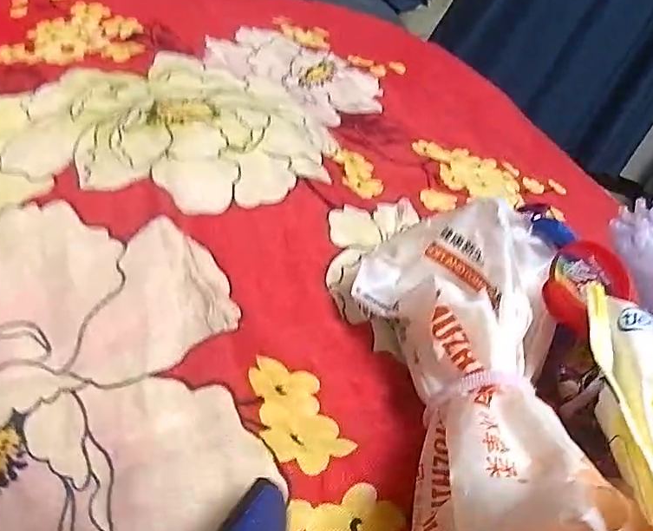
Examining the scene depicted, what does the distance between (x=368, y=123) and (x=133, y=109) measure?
0.161 m

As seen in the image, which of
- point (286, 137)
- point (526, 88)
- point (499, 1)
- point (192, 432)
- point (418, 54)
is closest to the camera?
point (192, 432)

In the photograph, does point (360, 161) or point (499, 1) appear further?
point (499, 1)

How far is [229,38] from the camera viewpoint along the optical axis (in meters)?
0.393

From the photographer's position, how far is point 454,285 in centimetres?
17.1

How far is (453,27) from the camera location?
1717mm

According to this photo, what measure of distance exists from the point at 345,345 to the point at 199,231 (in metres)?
0.073

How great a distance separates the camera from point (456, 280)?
0.172m

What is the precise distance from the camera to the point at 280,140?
269 mm

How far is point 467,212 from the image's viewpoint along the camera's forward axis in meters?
0.191

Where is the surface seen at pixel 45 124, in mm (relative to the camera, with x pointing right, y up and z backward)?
(-143, 73, -234)

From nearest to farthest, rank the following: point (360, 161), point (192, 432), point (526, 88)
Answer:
1. point (192, 432)
2. point (360, 161)
3. point (526, 88)

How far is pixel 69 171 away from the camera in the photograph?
211 millimetres

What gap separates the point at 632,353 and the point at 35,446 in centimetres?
17.1

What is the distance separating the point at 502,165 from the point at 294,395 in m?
0.280

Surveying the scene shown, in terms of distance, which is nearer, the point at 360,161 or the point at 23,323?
the point at 23,323

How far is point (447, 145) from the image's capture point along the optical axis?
0.371 m

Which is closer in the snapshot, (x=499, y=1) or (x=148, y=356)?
(x=148, y=356)

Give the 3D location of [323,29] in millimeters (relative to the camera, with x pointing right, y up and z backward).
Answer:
(-15, 232, -496)

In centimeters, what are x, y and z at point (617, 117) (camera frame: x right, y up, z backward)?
(117.9, 67.3, -196.3)

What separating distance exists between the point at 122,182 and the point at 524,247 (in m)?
0.160

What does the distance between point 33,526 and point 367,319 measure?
13.8 centimetres

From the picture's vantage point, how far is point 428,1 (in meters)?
1.458
